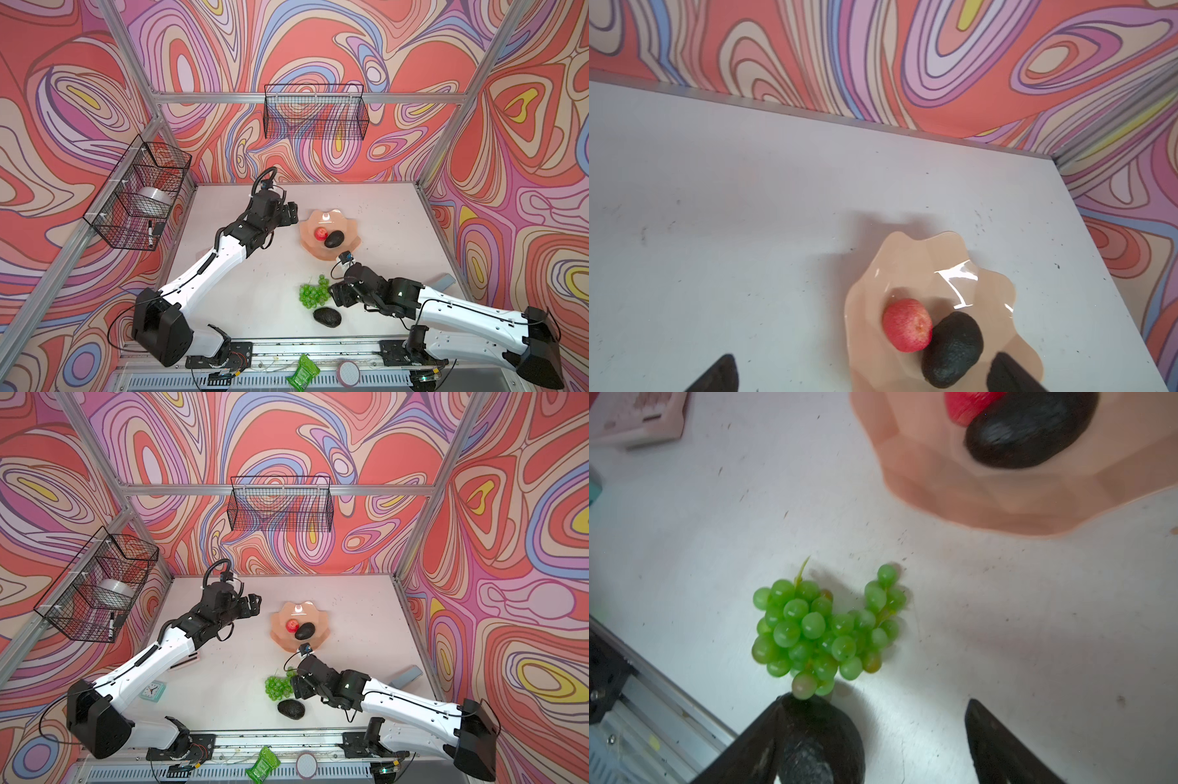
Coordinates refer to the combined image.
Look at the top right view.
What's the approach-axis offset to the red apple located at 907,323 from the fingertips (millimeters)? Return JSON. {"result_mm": 169}
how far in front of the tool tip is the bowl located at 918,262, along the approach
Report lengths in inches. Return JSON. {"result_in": 9.8}
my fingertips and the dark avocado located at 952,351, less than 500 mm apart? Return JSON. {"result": true}
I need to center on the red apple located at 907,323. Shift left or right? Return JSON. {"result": "right"}
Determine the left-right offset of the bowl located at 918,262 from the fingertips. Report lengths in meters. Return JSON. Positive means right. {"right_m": 0.081}
